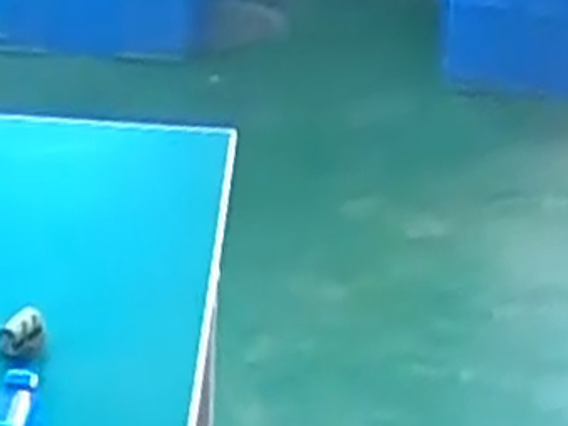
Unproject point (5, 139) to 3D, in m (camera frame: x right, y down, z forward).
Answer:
(-0.208, -0.055, 0.918)

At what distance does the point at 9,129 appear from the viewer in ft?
3.033

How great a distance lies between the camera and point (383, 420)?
1.718m

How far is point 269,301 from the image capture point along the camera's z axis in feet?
6.073

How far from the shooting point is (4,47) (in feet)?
8.981

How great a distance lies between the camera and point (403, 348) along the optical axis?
6.199ft

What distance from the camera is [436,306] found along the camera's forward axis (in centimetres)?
200.6

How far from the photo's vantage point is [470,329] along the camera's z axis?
1961 millimetres

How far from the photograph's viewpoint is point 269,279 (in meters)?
1.882

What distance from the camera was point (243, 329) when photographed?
1.786 meters
